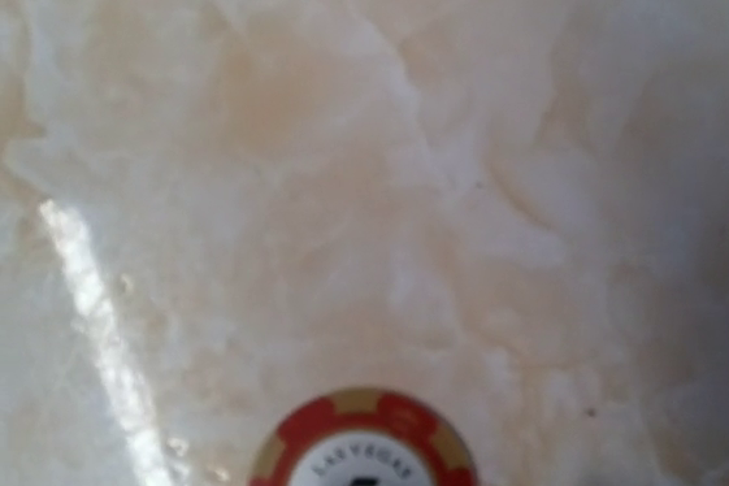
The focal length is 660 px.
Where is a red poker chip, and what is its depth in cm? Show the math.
Position in the image: (365, 460)
Opposite edges: (256, 460), (471, 460)
Apparent size = 471 - 256 = 215 px
Real size ≈ 3.8 cm
Depth = focal length · real size / apparent size = 660 · 3.8 / 215 = 11.7 cm
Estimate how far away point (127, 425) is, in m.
0.11
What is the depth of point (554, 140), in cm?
12.2
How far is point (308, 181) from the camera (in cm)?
11.9
